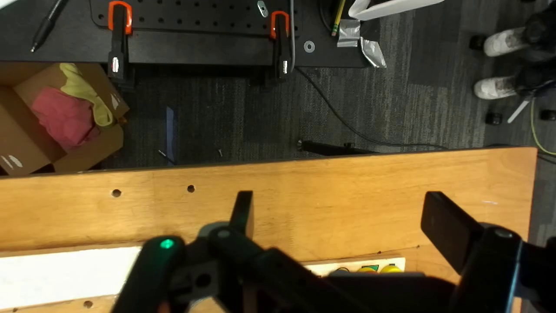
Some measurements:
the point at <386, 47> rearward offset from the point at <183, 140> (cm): 24
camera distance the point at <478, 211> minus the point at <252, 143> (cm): -89
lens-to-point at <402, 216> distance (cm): 47
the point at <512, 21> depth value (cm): 173
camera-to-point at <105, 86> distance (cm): 106
